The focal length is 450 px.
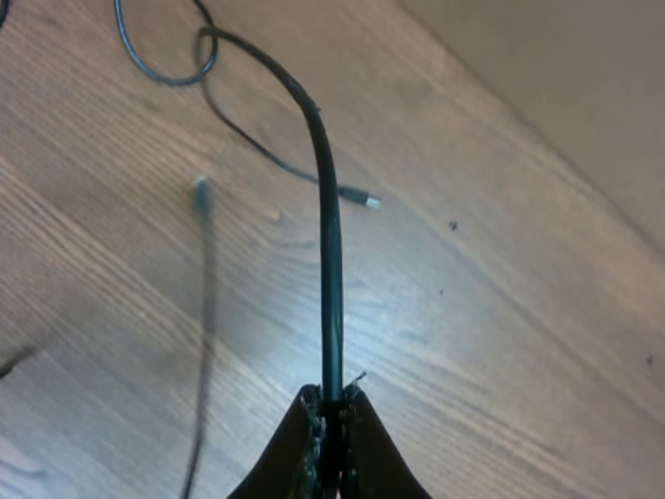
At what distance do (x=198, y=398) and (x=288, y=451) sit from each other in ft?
1.16

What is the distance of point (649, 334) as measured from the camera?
488 millimetres

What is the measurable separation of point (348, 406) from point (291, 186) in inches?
14.06

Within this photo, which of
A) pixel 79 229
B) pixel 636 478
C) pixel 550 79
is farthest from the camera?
pixel 636 478

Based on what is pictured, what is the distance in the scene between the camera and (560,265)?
1.557ft

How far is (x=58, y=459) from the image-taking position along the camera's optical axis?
362mm

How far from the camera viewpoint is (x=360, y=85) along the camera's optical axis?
45.2cm

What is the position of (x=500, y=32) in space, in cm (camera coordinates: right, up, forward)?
(16.0, 20.6, 42.3)

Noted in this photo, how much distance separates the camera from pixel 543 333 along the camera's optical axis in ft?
1.51

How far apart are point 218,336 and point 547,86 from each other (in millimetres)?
392

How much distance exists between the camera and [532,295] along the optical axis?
0.46 meters

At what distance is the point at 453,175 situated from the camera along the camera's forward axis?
0.46 metres

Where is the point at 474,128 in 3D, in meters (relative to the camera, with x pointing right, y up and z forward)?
(0.150, 0.128, 0.473)

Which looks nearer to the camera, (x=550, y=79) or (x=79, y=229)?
(x=79, y=229)

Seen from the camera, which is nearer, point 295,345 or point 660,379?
point 295,345

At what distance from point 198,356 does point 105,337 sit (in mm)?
78

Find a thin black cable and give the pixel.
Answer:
[330,236]

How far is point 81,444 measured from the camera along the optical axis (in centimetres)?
36.6
